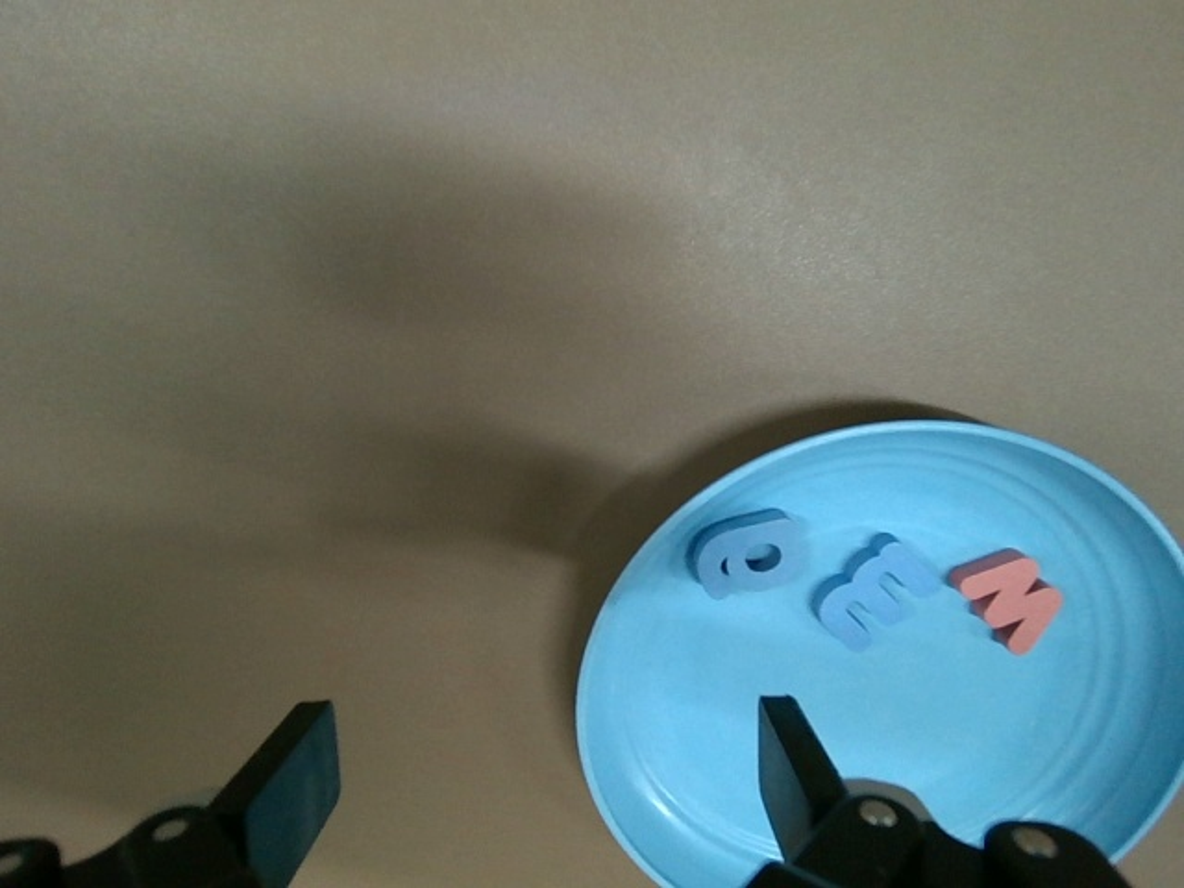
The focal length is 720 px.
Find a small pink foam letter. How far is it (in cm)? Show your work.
Location: (1005, 587)
Endpoints: (983, 617), (1039, 569)
Span in pixels = sqrt((1039 - 983)^2 + (617 - 569)^2) = 74 px
Physical span: about 2.3 cm
Distance from the camera = focal length * physical span / span in pixels = 720 * 2.3 / 74 = 22.4 cm
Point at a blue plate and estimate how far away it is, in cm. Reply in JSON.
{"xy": [1062, 735], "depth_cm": 24.6}
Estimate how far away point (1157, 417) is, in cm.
22.1
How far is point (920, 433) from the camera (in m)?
0.201
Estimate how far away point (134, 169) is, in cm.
20.7
